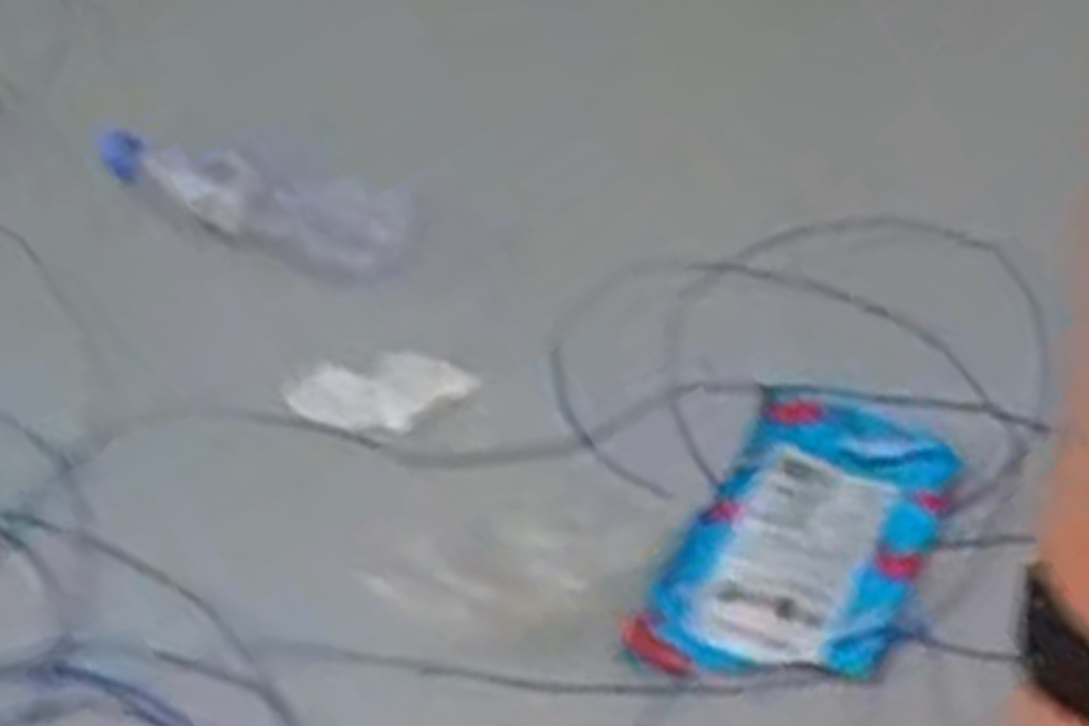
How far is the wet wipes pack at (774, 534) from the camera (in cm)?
122.6
